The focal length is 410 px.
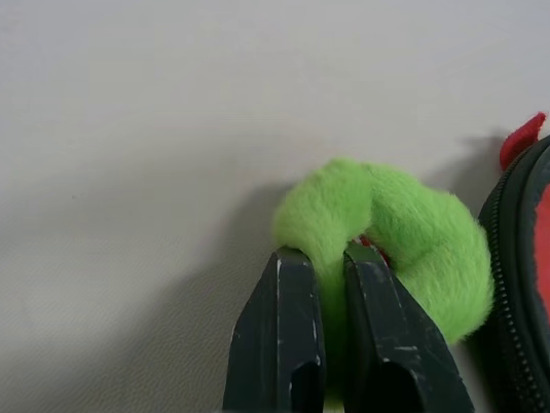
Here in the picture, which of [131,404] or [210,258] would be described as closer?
[131,404]

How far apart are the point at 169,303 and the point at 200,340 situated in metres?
0.012

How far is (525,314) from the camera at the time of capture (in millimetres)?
93

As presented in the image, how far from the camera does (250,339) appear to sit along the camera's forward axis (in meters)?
0.064

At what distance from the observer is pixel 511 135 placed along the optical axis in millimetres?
152

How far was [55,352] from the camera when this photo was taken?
3.52 inches

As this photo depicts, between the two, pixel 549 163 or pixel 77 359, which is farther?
pixel 549 163

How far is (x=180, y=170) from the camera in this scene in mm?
121

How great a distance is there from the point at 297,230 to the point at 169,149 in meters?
0.055

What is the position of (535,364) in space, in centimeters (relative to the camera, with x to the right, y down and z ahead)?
(5.9, 3.6, 8.9)

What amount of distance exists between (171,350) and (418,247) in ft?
0.207

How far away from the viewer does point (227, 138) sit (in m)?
0.131

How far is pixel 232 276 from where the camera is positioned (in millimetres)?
106

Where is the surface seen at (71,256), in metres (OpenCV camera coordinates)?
(-0.051, 0.013, 0.102)

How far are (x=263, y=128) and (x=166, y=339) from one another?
0.074 metres

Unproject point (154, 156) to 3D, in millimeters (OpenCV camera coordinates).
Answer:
(-36, -15, 122)

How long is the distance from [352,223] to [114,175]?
0.068m

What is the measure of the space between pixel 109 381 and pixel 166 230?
0.039 metres

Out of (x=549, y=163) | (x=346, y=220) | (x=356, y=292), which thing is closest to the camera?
(x=356, y=292)

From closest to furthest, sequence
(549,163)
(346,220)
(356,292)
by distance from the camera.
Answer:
(356,292)
(346,220)
(549,163)

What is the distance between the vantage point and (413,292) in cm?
9.0

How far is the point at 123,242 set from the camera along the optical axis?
106 millimetres

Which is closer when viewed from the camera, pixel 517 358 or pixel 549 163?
pixel 517 358
